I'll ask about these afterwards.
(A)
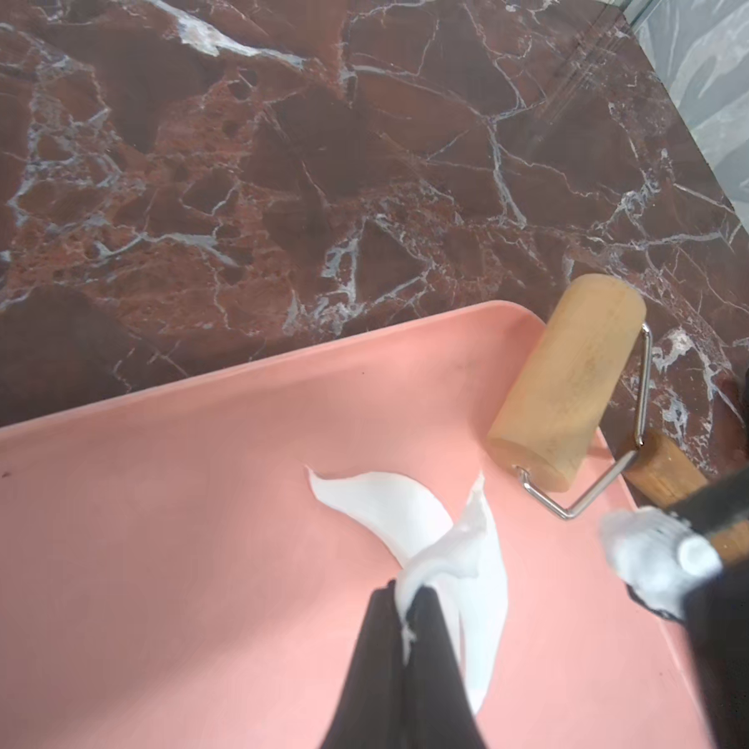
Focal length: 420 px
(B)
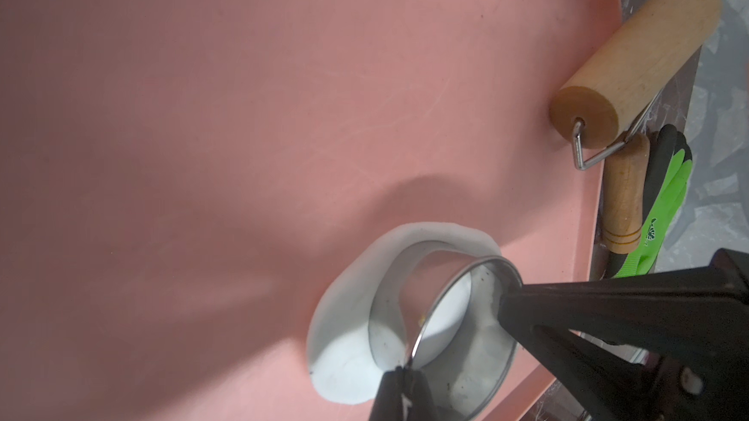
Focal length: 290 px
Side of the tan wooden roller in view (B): right.
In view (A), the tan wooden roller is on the right.
